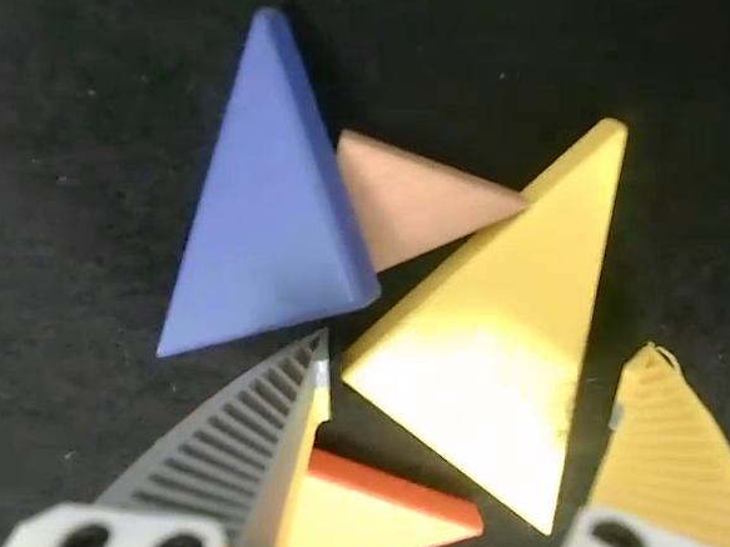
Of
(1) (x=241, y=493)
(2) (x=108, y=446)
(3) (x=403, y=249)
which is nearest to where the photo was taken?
(1) (x=241, y=493)

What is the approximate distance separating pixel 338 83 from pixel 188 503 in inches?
2.63

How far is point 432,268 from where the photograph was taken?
11.2 cm

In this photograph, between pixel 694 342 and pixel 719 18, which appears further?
pixel 694 342

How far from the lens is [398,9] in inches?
3.41

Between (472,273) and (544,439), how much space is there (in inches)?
1.76

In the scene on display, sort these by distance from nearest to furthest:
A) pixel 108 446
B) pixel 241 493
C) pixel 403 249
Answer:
1. pixel 241 493
2. pixel 403 249
3. pixel 108 446

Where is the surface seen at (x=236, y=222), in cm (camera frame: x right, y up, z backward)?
(-2.2, 0.9, -9.6)

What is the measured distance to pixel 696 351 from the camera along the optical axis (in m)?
0.119

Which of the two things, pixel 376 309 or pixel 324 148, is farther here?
pixel 376 309

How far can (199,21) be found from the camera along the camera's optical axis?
0.086m

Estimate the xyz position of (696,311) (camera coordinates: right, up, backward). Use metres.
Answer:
(0.066, -0.007, -0.114)

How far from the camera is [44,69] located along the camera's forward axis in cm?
8.8

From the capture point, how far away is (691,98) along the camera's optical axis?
9.5cm

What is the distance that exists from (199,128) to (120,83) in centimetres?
1.3

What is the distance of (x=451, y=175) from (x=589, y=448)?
75mm

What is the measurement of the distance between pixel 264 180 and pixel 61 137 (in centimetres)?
3.4

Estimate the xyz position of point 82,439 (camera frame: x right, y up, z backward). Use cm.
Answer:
(-6.0, -3.5, -12.3)

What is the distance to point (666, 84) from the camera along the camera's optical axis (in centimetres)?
9.4

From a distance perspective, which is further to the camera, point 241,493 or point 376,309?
point 376,309

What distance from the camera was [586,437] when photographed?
13.0 cm

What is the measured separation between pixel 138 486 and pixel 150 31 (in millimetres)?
67

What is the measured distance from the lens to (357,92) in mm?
92
